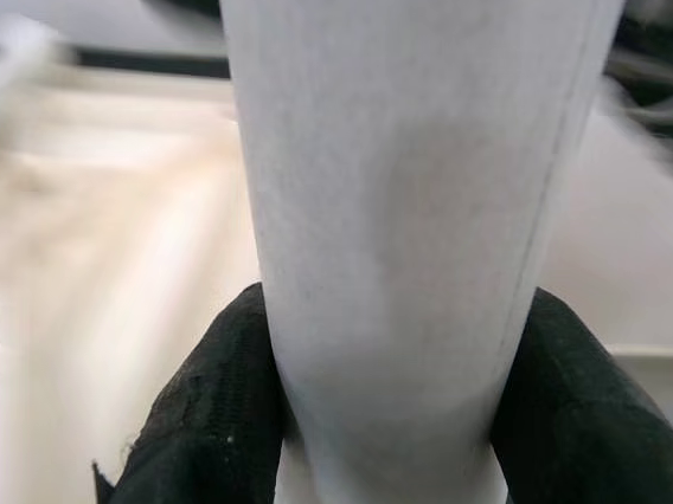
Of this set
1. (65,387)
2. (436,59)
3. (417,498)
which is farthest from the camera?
(65,387)

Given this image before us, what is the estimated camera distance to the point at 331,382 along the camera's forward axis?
6.4 cm

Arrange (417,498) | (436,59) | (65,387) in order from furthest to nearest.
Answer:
(65,387), (417,498), (436,59)

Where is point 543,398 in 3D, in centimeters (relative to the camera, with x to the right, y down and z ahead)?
(2.7, 1.9, 6.3)

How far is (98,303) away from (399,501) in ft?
0.946

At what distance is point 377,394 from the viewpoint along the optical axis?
62mm

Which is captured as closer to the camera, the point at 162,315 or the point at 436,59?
the point at 436,59

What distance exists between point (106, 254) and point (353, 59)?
0.342 metres

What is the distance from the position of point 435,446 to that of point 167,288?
29.2cm

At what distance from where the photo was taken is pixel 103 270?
1.107 ft

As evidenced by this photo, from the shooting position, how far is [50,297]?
12.57 inches

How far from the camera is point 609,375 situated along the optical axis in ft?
0.199

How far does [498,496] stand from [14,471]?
9.91 inches

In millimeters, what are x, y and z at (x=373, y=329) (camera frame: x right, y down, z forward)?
(4, 9, 57)

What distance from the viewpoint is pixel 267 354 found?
0.072 meters

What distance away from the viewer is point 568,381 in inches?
2.40

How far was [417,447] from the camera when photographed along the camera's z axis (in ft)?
0.218

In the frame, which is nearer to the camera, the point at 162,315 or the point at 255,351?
the point at 255,351

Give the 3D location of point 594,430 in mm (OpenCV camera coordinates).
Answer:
(30, 21, 56)

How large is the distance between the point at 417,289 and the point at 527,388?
0.083ft

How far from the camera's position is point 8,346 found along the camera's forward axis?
11.48 inches

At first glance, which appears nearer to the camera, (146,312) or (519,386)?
(519,386)

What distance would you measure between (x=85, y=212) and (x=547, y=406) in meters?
0.405
